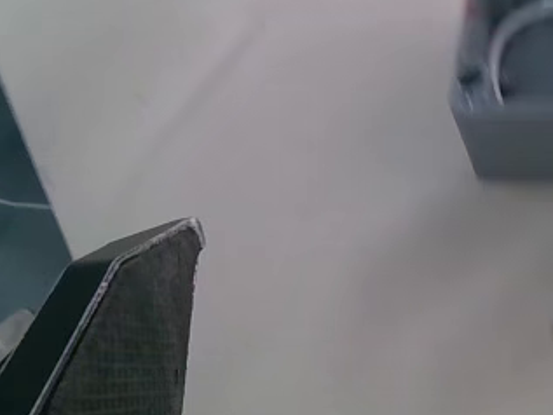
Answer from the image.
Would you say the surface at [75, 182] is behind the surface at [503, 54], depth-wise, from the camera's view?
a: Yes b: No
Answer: a: Yes
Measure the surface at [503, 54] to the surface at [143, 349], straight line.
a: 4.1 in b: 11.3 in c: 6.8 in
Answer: c: 6.8 in
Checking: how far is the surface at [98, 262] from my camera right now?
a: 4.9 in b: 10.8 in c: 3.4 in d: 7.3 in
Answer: c: 3.4 in
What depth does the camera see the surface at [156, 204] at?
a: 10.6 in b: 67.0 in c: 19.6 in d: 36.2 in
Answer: a: 10.6 in
